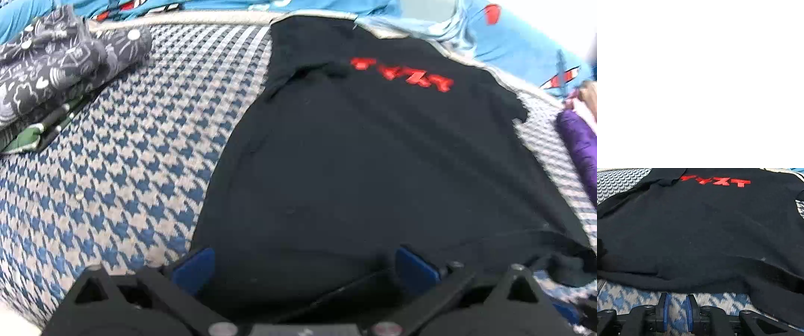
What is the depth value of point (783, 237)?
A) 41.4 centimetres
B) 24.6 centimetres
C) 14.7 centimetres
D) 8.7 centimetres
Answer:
B
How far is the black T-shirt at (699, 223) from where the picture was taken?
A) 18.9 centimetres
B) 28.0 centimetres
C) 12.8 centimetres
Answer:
B
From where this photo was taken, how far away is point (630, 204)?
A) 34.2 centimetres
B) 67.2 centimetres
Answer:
A
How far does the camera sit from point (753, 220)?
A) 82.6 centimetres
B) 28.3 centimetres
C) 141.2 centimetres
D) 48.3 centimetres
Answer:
B
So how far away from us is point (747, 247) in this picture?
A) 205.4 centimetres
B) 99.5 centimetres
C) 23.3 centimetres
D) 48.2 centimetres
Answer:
C
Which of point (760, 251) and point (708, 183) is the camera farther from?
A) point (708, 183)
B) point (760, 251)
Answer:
A
